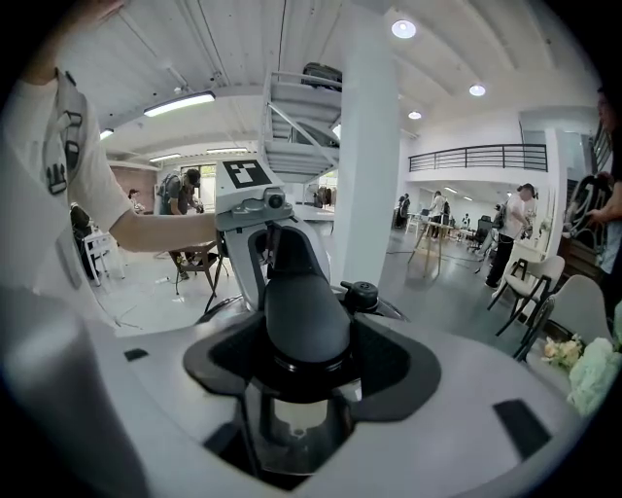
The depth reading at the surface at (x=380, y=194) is 0.652 m.
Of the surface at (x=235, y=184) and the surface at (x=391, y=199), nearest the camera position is the surface at (x=235, y=184).
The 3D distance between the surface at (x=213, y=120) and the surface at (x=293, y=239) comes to 4.165 m.
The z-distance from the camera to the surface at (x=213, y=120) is 2.367 m.
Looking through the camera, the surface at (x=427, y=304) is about 1.290 m away.
